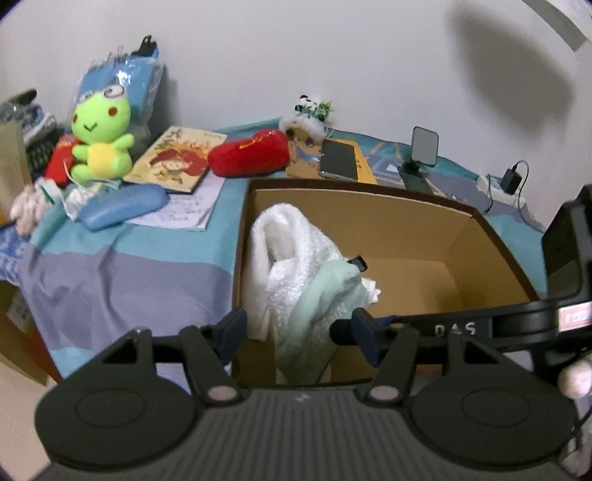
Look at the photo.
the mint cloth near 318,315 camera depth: 18.8 centimetres
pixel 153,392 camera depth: 5.1 centimetres
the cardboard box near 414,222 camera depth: 33.7 centimetres
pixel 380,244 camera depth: 35.4 centimetres
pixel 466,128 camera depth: 57.5 centimetres
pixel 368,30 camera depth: 43.7 centimetres
